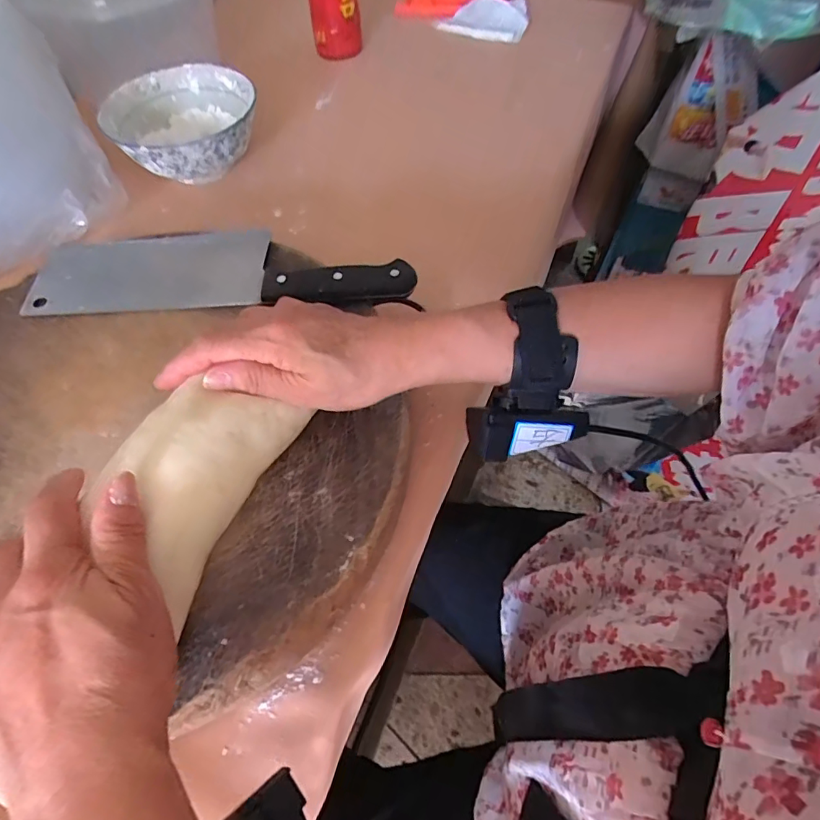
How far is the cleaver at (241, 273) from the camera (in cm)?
37.4
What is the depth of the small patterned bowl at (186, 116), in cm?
50.5
